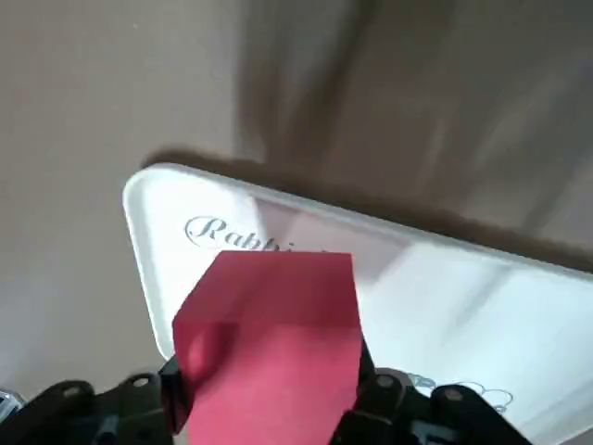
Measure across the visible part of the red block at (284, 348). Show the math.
Physical span ~ 5.9 cm
Edges: (174, 348), (361, 348)
Span in pixels = 361 - 174 = 187 px
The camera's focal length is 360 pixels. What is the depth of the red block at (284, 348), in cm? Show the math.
Depth = focal length * physical span / span in pixels = 360 * 5.9 / 187 = 11.4 cm
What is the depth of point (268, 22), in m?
0.129
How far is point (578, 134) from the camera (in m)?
0.129
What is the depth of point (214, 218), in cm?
19.7
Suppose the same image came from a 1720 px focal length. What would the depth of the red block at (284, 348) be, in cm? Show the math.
Depth = focal length * physical span / span in pixels = 1720 * 5.9 / 187 = 54.3 cm
